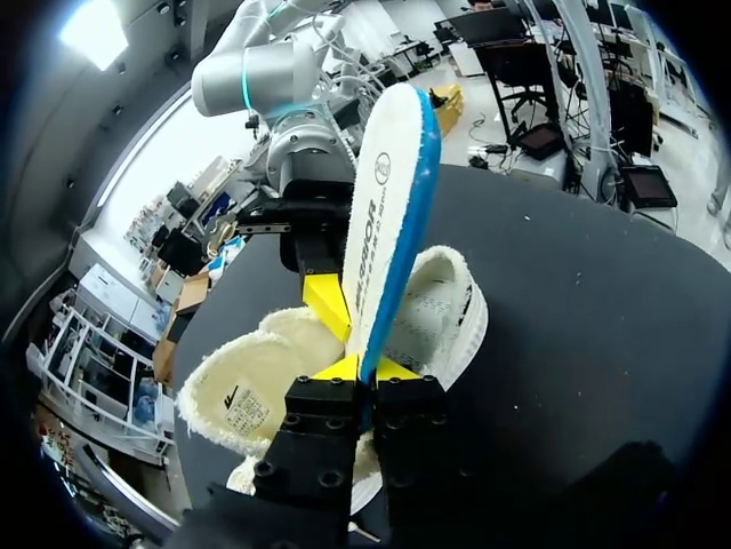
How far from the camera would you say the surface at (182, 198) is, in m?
I'd estimate 3.068 m.
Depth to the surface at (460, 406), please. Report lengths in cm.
Maybe 13.6 cm.
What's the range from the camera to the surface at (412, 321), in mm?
180 mm or so.
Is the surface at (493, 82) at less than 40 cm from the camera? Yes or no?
No.
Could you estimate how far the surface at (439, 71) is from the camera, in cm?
Roughly 372.4 cm.
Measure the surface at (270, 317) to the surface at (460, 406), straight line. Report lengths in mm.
Best guess: 135 mm.
